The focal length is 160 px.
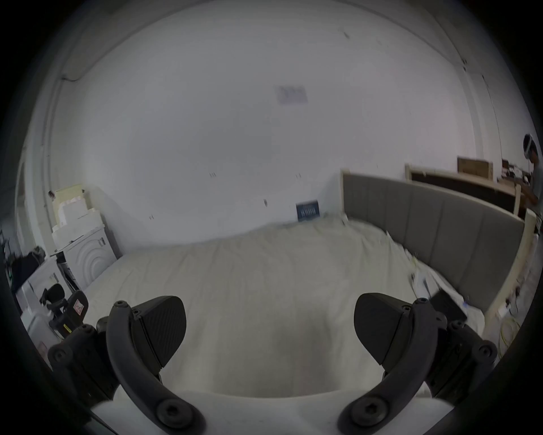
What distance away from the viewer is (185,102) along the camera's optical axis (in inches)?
35.38

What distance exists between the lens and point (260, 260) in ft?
2.48

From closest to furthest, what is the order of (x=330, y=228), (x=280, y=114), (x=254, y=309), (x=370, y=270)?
(x=254, y=309)
(x=370, y=270)
(x=330, y=228)
(x=280, y=114)

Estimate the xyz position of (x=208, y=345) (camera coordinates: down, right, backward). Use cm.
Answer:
(37.9, -18.9, -35.8)

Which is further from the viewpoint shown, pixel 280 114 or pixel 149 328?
pixel 280 114

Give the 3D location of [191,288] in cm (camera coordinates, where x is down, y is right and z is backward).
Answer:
(31.3, -35.9, -61.9)

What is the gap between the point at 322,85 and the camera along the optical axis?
94.4 centimetres

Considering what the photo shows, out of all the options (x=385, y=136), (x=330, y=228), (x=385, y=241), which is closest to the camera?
(x=385, y=241)

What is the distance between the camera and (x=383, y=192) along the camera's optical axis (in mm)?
657

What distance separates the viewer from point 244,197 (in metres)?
1.16

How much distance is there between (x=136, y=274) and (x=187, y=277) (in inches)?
17.75

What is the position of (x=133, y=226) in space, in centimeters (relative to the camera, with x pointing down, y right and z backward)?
(7.8, -128.8, -112.8)

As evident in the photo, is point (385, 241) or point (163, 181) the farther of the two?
point (163, 181)

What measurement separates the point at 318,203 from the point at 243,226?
0.62 m

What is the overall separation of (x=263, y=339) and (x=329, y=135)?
1.28m

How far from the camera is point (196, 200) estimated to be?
3.707ft

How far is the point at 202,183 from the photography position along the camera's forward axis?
1.10 m

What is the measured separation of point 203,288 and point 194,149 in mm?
939

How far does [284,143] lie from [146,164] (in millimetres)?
1111

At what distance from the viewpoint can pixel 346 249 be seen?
2.225 feet

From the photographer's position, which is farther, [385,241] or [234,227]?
[234,227]

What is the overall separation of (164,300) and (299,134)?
121.4 centimetres

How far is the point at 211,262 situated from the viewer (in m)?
0.81
